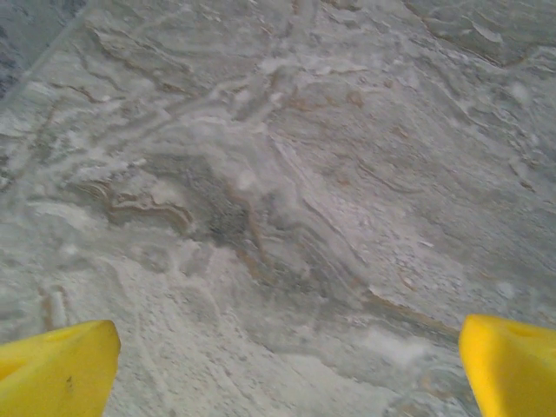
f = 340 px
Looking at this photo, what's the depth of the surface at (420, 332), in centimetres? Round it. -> 20 centimetres
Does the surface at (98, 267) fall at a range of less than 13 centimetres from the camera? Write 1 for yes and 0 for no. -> 0
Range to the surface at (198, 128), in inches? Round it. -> 10 inches
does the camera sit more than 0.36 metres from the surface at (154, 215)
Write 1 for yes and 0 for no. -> 0
